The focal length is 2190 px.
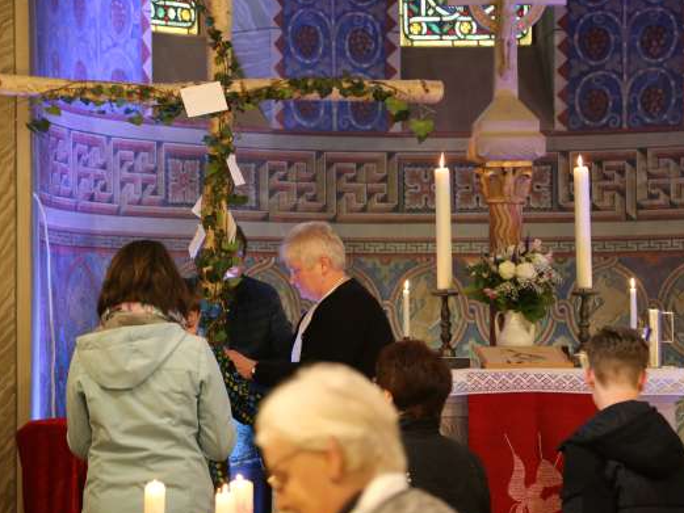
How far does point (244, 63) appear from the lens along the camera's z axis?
45.9 feet

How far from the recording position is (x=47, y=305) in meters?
10.6

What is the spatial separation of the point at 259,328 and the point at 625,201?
6.03 m

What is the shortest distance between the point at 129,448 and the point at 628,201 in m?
8.44

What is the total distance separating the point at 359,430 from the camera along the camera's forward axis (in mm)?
2834

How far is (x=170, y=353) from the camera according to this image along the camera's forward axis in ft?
19.1

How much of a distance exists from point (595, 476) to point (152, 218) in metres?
7.54

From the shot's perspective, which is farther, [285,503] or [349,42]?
[349,42]

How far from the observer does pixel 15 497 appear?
832cm

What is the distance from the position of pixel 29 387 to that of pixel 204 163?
517 cm

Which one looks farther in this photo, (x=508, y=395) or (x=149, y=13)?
(x=149, y=13)

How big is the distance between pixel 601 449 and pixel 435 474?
1.61 ft

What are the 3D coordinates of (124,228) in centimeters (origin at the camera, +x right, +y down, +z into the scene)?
(-127, -16, 1273)

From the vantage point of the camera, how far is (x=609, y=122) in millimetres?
14075

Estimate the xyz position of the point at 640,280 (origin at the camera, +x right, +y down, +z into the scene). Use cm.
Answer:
(187, 15, 1373)

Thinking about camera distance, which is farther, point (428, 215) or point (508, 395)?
point (428, 215)

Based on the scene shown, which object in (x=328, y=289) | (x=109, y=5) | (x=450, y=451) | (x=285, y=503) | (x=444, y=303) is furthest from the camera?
(x=109, y=5)

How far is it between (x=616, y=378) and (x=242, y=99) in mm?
2997

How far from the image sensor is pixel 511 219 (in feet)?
35.9

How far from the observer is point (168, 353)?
5801 mm

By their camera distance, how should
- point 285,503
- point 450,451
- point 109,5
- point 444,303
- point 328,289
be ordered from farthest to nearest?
point 109,5
point 444,303
point 328,289
point 450,451
point 285,503

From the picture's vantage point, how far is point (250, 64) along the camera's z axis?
551 inches

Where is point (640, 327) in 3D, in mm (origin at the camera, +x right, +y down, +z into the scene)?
(1352, 322, 9949)
